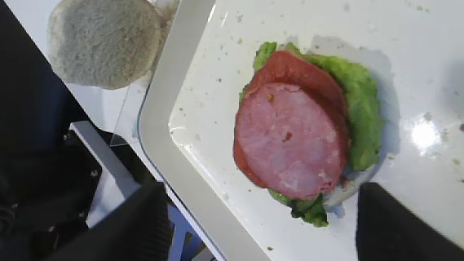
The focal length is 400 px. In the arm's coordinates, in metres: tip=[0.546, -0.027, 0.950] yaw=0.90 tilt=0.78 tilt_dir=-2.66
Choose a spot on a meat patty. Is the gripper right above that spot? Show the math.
Meat patty: pixel (290, 143)
Spot straight below the gripper: (416, 152)
Offset right in the picture ≈ -0.048 m
Offset up in the picture ≈ 0.004 m
Picture right, in the arm's axes = (cos(yaw), sin(yaw)) = (cos(0.90), sin(0.90)) = (0.622, 0.783)
Picture up, in the arm's axes = (-sin(yaw), cos(yaw)) = (-0.783, 0.622)
Move = offset right × picture right + offset up × picture up = -0.048 × (0.622, 0.783) + 0.004 × (-0.783, 0.622) = (-0.033, -0.035) m
Goal = tip + move = (0.546, -0.027) + (-0.033, -0.035) = (0.513, -0.062) m
Length of the move = √((-0.033)² + (-0.035)²) = 0.048 m
Lined up (within 0.02 m)? 0.048 ≥ 0.02, so no
